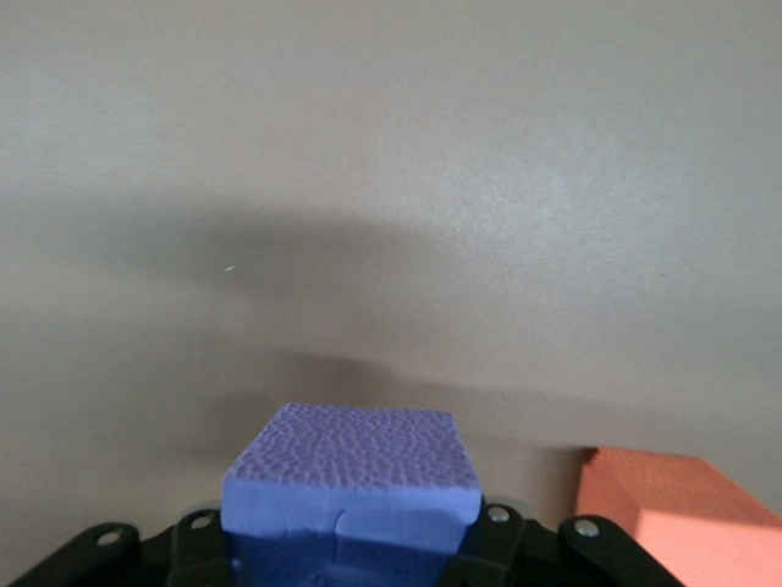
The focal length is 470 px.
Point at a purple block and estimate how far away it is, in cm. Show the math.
Position in the image: (351, 473)
Opposite edges: (232, 465), (479, 485)
Apparent span = sqrt((479 - 232)**2 + (485 - 465)**2) = 248 px
Physical span ~ 5.9 cm
Distance = focal length * physical span / apparent span = 470 * 5.9 / 248 = 11.2 cm
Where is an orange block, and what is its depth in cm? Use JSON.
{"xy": [710, 532], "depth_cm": 17.9}
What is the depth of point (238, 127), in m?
0.22
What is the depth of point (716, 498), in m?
0.20
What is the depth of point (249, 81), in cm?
21.4
